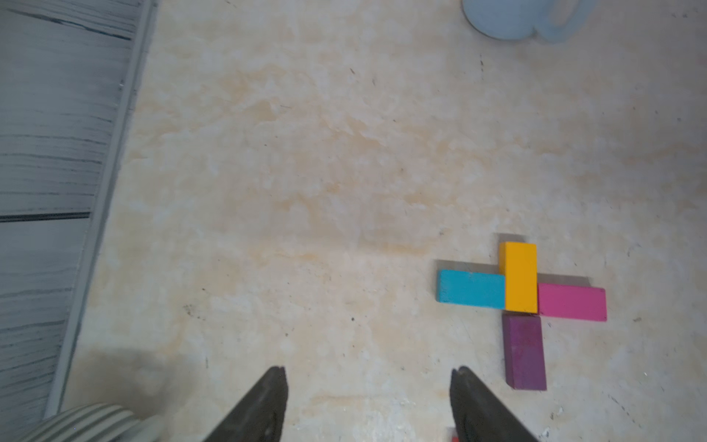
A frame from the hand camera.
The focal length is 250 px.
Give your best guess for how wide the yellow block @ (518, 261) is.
Around 2.9 centimetres.

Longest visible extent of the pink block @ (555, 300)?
Around 6.0 centimetres.

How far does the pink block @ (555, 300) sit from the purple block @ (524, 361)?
Around 5.9 centimetres.

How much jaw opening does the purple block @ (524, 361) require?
Around 3.2 centimetres.

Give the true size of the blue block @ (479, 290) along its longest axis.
Around 6.1 centimetres.

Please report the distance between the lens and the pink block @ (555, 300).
Around 22.5 centimetres.

